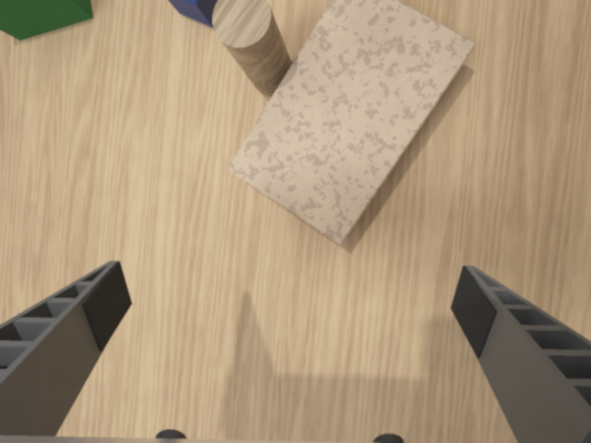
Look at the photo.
Where along the depth axis is the cylinder at (253,41), counting from the camera?
=> 14.0 cm.
Looking at this photo, would you say the spot at pixel (277,99) is nearer to the camera than the spot at pixel (229,277)?
=> Yes.
how far away is the box at (349,110) from the camera in this shot
=> 16.7 cm.
What's the depth to the spot at pixel (232,137)?
=> 20.3 cm.
Compute the depth of the spot at pixel (105,424) in camera coordinates.
=> 21.9 cm.
For this image, determine the depth of the spot at pixel (486,65).
=> 18.0 cm.
Please report the distance between the lens and the spot at pixel (236,398).
=> 20.4 cm.
